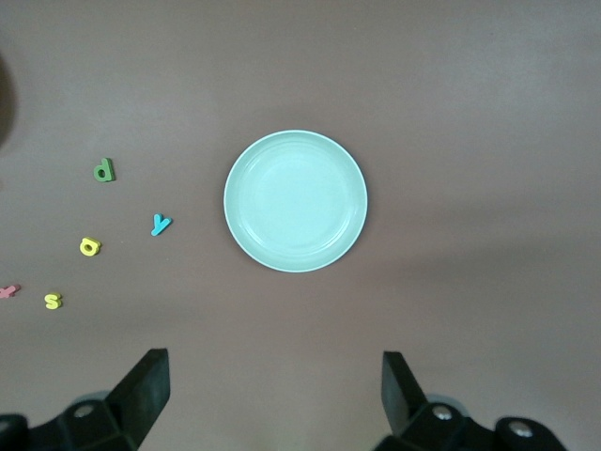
Measured in 3D, the distance from the spot at 122,356 to the spot at 461,380 is 22in.
Between the spot at 238,390 and the spot at 485,96, the one more in the foreground is the spot at 485,96.
Looking through the camera, the spot at 324,235 is about 21in away.
From the camera's viewpoint, the closer of the spot at 153,55 and the spot at 461,380 is the spot at 153,55.
In the real scene, the spot at 153,55 and the spot at 472,354 are separated by 26in, point to point.
Between the spot at 324,235 and the spot at 238,390, the distance is 12in.
Relative to the camera, the spot at 122,356 sits at a depth of 23in.
